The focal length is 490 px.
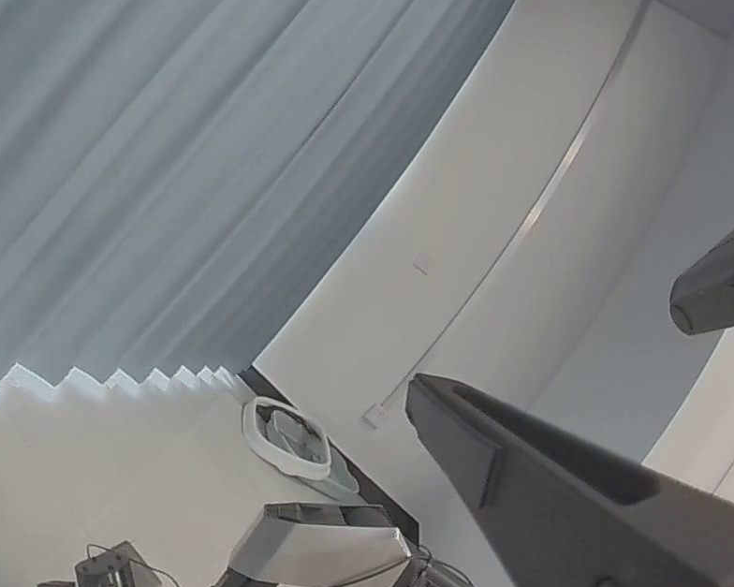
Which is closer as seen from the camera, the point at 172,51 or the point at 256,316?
the point at 172,51

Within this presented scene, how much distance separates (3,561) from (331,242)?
1691 millimetres

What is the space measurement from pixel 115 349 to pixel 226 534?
0.586 m

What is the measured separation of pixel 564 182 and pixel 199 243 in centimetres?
176.5

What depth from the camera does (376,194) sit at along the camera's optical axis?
2222mm

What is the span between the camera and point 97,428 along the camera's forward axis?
3.809 ft

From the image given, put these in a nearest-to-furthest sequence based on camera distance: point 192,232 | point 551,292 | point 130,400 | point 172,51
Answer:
point 172,51 < point 192,232 < point 130,400 < point 551,292

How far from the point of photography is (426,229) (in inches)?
92.93

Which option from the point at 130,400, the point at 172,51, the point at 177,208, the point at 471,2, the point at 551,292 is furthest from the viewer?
the point at 551,292

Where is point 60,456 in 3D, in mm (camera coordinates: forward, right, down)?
(954, -638, 407)

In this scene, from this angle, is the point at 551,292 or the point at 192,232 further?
the point at 551,292

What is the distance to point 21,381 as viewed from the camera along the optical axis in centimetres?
101.8

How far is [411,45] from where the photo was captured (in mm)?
1467

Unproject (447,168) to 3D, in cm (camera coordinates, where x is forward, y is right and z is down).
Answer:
(235.3, 39.5, -57.2)

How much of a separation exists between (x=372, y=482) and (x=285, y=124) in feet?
5.744

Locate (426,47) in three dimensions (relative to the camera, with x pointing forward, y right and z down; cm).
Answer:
(159.7, 24.9, -81.9)

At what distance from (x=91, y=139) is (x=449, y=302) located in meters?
1.887

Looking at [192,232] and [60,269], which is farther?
[192,232]

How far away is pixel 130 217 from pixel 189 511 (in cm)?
80.3

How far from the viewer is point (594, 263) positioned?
88.77 inches

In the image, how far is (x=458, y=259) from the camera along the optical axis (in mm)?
2339

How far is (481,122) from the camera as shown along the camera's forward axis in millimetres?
2339

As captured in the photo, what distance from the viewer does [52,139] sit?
2.020ft
